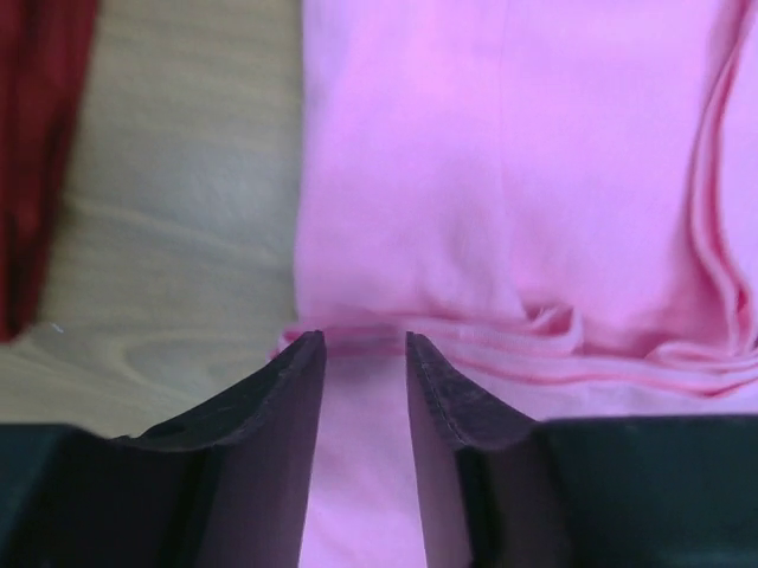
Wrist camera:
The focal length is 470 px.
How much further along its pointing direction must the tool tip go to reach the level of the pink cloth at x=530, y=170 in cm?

5.9 centimetres

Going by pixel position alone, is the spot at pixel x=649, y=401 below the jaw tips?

yes

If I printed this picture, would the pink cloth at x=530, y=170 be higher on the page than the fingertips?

yes

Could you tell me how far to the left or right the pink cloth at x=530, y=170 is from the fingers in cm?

6.0 centimetres right

